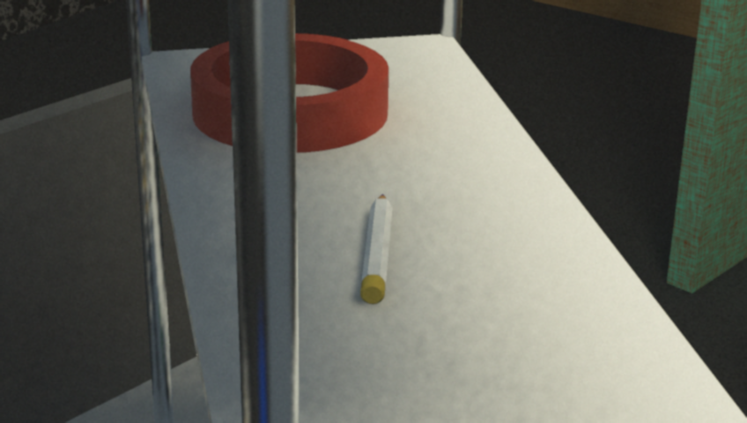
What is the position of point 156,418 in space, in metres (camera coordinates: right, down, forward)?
(-0.134, 0.127, 0.873)

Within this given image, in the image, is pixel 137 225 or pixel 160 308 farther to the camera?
pixel 137 225

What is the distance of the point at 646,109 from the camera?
11.281 ft

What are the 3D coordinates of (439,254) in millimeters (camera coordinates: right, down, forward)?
(26, 17, 570)

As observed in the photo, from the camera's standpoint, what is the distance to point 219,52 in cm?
70.4

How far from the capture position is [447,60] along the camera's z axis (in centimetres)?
76.6

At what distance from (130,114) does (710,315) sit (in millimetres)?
1743

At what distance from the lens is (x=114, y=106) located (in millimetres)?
1027

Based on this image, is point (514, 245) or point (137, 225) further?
point (137, 225)

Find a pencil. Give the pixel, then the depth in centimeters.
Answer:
[376, 251], 55.3 centimeters

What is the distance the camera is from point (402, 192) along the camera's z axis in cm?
62.0

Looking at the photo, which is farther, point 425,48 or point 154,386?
point 154,386

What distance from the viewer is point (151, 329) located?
0.843m

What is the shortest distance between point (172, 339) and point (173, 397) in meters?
0.164

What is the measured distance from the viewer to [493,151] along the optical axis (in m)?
0.660

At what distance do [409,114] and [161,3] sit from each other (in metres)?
3.509

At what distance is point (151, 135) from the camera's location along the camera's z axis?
2.582ft

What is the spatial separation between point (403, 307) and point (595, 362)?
7.6 centimetres
